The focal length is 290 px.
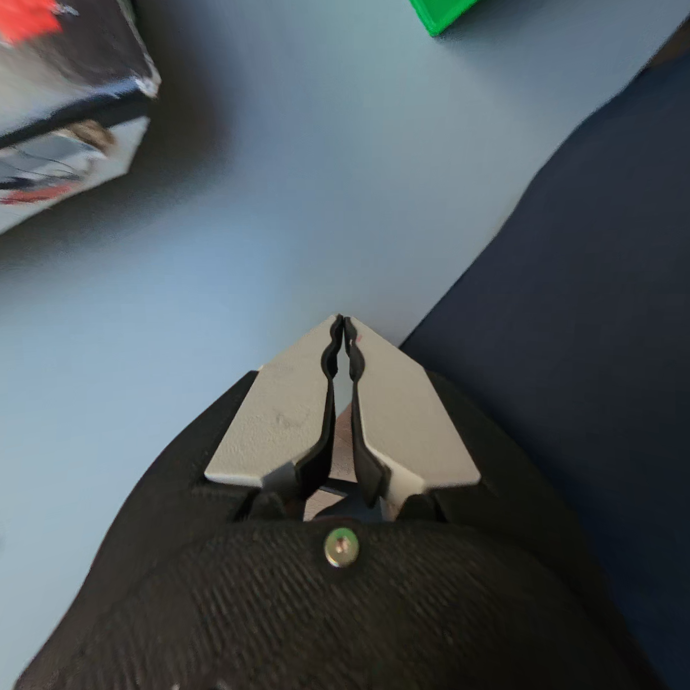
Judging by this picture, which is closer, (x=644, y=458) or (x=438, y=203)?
(x=644, y=458)

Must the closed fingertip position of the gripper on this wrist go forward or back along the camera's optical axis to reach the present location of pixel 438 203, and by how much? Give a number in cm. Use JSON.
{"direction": "forward", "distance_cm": 1.9}

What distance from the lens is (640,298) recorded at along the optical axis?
0.095 m

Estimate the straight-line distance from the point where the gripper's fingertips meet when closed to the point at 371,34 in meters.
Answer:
0.143

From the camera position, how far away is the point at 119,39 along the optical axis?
74mm

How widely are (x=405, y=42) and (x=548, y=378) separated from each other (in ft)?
0.589

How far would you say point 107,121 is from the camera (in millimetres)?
80

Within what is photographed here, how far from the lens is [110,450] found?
0.170m

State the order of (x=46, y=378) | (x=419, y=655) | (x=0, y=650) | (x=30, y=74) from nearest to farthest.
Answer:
1. (x=419, y=655)
2. (x=30, y=74)
3. (x=46, y=378)
4. (x=0, y=650)

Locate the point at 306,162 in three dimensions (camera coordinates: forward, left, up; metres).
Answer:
(0.154, 0.021, 0.097)

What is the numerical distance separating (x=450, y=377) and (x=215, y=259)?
0.450 ft

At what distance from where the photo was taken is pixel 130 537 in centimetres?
5.4

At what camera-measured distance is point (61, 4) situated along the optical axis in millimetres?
71

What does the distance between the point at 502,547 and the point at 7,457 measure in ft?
0.799

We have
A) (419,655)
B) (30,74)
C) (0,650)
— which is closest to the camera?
(419,655)

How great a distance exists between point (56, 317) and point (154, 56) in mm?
134

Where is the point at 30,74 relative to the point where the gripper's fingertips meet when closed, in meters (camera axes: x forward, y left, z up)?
(-0.080, 0.078, 0.053)

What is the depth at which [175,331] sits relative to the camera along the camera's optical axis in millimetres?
162

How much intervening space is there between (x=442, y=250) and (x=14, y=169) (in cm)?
18.2

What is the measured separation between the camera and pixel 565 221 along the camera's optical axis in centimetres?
13.3

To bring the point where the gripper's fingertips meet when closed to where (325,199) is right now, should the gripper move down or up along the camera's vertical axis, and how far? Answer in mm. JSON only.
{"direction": "up", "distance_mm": 66}

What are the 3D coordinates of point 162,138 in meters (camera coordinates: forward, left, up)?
(0.141, 0.089, 0.100)

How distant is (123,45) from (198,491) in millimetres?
112

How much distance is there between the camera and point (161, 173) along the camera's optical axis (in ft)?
0.473

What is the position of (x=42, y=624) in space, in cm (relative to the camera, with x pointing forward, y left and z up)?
(18.7, 19.6, -18.1)

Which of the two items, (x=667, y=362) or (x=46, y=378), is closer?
(x=667, y=362)

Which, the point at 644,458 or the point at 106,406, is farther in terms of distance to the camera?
the point at 106,406
